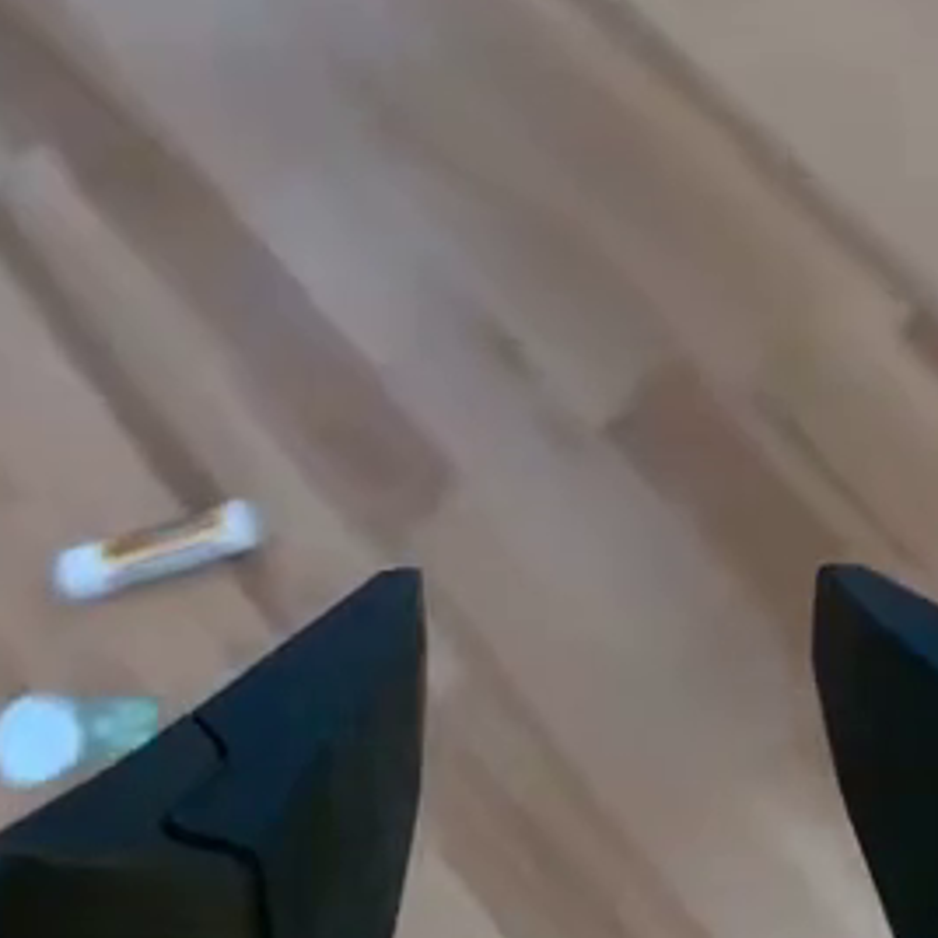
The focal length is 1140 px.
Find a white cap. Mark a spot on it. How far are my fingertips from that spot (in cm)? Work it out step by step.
Where the fingertips would meet: at (639, 610), depth ≈ 10.9 cm
White cap: at (36, 726), depth ≈ 35.0 cm
Forward = object depth - fingertip depth = 35.0 - 10.9 = 24.1 cm
Right of the fingertips ≈ -16.4 cm
Down from the fingertips ≈ 7.8 cm
Distance = √(forward² + right² + down²) = √(24.1² + (-16.4)² + 7.8²) = 30.2 cm
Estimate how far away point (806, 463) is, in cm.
36.9
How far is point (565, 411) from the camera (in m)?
0.389
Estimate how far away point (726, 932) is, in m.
0.351
